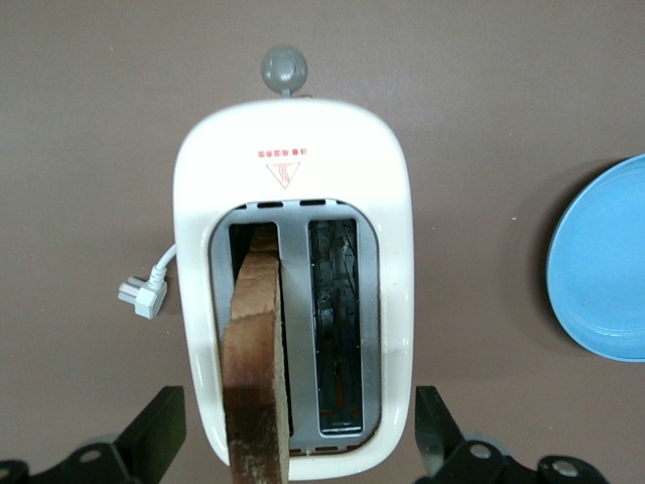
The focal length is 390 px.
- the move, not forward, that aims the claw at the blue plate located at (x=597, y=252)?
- The in-plane displacement between the gripper axis and the blue plate amounts to 0.267 meters right and 0.039 meters up.
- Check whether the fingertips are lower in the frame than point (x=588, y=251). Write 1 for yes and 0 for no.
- 1.
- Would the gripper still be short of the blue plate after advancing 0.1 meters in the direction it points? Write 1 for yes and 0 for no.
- 1
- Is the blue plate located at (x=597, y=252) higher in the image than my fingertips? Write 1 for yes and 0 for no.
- 1.
